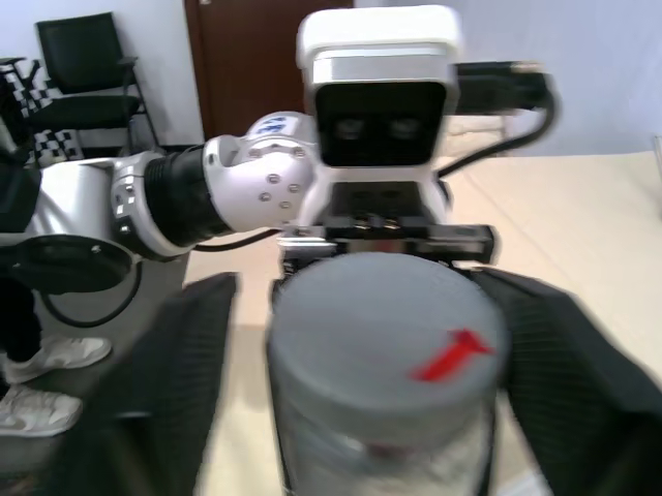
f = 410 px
Question: Which of point 373,328 and point 279,208 is at the greater distance from the camera?
Answer: Point 279,208.

Question: If you measured straight from point 72,233 to point 279,208 with a ruler, what would you get? I need it in metres.
Answer: Approximately 0.115 meters.

Question: nearer the camera? point 189,174 or point 494,104
Answer: Point 494,104.

Question: Depth of point 72,233 from the viewer? I need it in metres.
Answer: Approximately 0.226 meters.

Question: What depth would a depth sensor at the camera report for point 250,182? I need it in metres.
Answer: Approximately 0.223 meters.

